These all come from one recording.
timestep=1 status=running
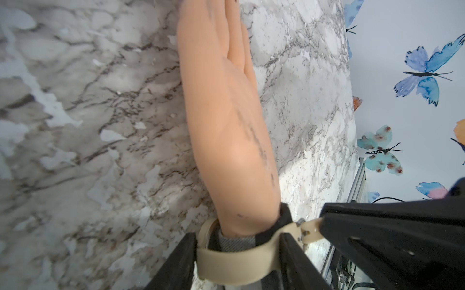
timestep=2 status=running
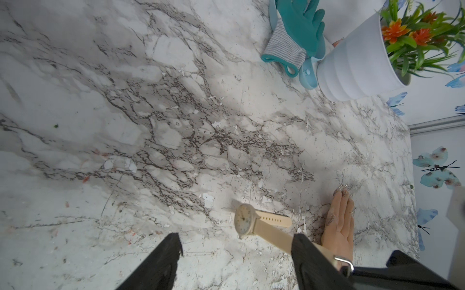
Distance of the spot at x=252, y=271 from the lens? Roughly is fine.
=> 0.21 metres
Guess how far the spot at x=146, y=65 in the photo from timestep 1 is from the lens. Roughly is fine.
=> 0.09 metres
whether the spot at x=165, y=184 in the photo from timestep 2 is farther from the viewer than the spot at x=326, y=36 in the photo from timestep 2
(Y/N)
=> N
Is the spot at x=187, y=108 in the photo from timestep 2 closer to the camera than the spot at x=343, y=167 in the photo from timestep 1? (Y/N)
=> Y
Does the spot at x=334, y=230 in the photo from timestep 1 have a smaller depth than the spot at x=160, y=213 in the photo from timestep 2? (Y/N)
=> Y
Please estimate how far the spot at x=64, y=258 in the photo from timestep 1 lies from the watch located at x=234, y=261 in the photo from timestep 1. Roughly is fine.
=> 0.07 metres
